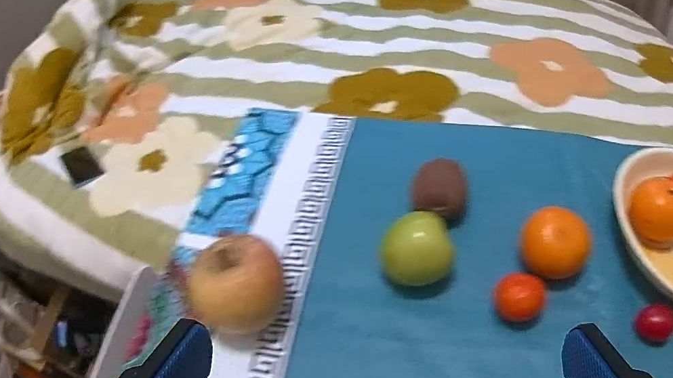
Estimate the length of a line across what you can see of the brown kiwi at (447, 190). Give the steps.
Actual span ≈ 4.8 cm
Opposite edges: (411, 186), (468, 193)
Span in the image = √((468 - 411)² + (193 - 186)²) = 57 px
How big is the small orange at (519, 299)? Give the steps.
Actual span ≈ 3.8 cm
Opposite edges: (519, 271), (519, 324)
Span in the image = 324 - 271 = 53 px
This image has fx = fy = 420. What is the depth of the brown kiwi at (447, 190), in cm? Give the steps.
Depth = focal length · actual span / span in the image = 420 · 4.8 / 57 = 35.4 cm
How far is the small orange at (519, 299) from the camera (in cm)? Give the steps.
Depth = focal length · actual span / span in the image = 420 · 3.8 / 53 = 30.1 cm
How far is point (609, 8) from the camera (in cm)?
109.4
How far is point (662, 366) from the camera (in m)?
0.260
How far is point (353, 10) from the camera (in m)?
1.048
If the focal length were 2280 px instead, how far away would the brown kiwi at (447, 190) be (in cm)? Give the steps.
Depth = focal length · actual span / span in the image = 2280 · 4.8 / 57 = 192.0 cm
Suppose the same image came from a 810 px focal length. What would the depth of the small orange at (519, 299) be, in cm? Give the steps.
Depth = focal length · actual span / span in the image = 810 · 3.8 / 53 = 58.1 cm
